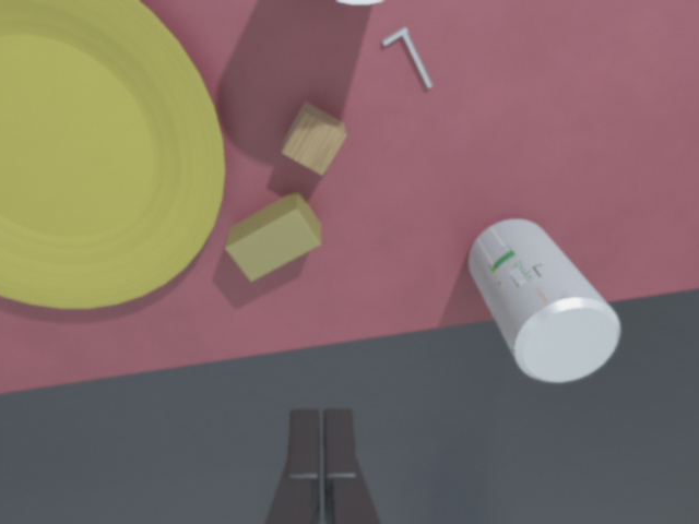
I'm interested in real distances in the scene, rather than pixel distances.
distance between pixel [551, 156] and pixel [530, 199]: 3.5 cm.
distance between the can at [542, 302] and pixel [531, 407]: 161.0 cm.
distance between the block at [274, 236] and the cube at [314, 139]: 7.4 cm.
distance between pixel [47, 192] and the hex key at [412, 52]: 28.0 cm.
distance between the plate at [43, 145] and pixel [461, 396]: 158.6 cm.
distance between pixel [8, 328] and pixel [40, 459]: 163.9 cm.
